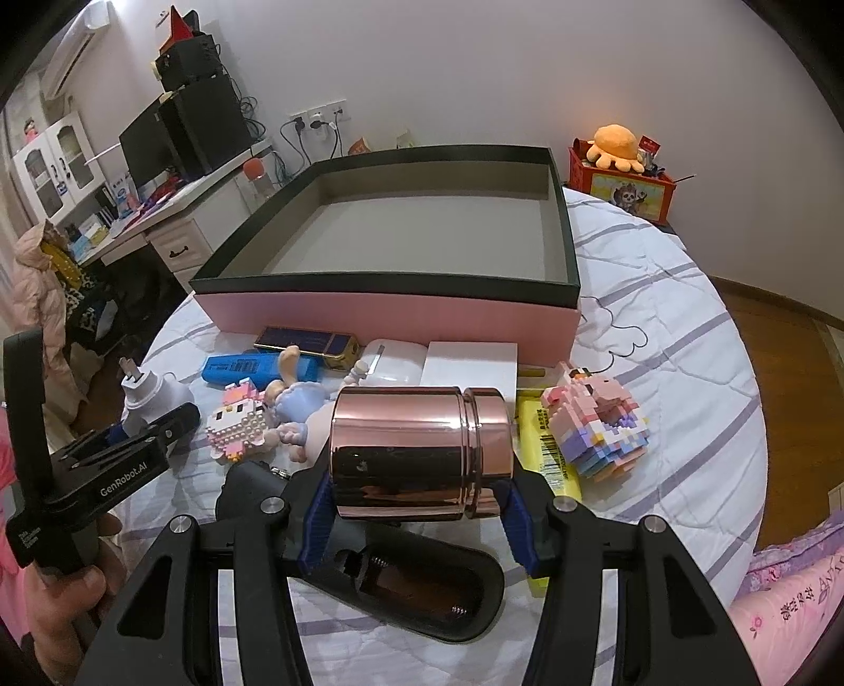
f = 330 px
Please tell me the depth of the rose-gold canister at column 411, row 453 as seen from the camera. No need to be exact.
The camera is 86 mm from the rose-gold canister at column 411, row 453.
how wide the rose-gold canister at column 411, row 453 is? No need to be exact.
Around 51 mm, I'd say.
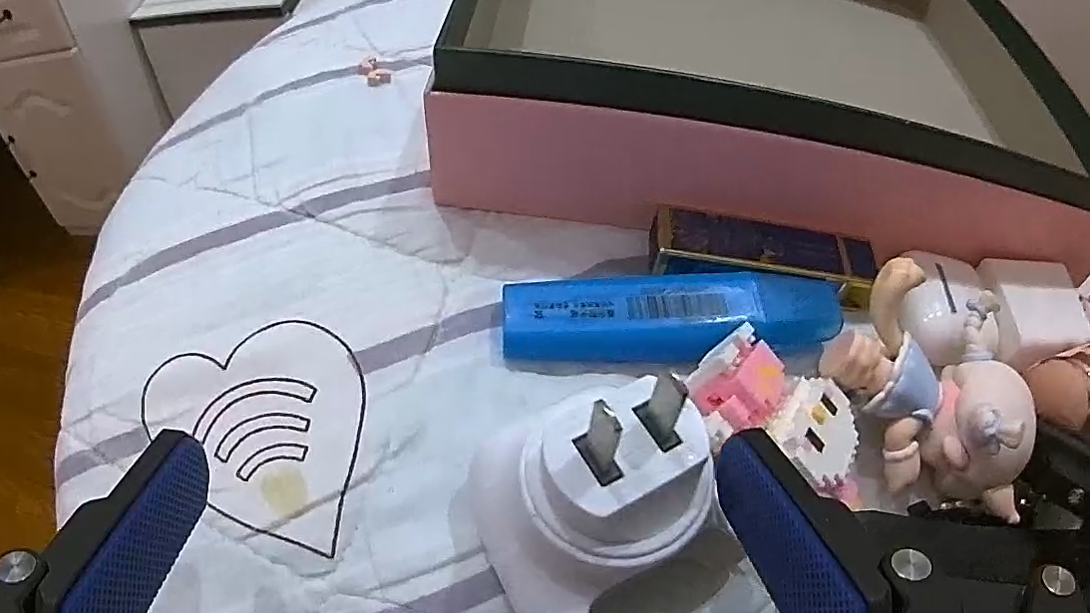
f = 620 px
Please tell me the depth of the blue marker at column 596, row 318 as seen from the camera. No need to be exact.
The camera is 161 mm from the blue marker at column 596, row 318.
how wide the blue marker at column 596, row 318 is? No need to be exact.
Around 24 mm, I'd say.
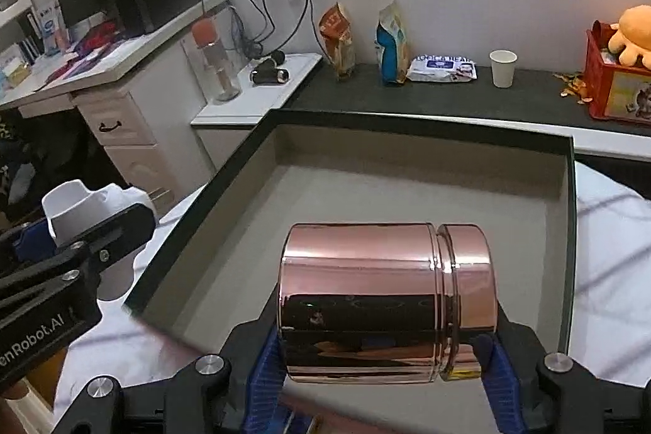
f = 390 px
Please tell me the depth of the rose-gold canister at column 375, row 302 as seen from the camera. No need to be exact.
The camera is 86 mm from the rose-gold canister at column 375, row 302.
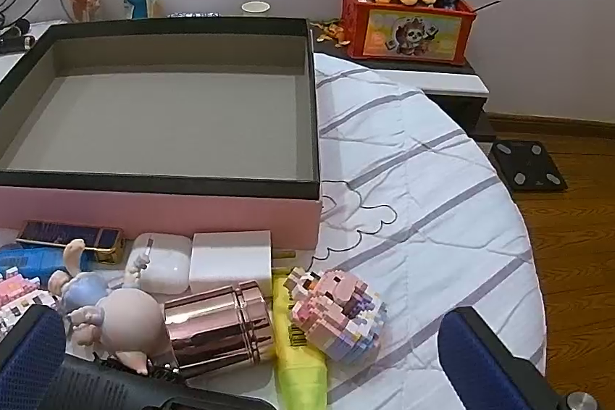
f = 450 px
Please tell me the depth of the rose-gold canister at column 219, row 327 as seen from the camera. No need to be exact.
The camera is 216 mm from the rose-gold canister at column 219, row 327.
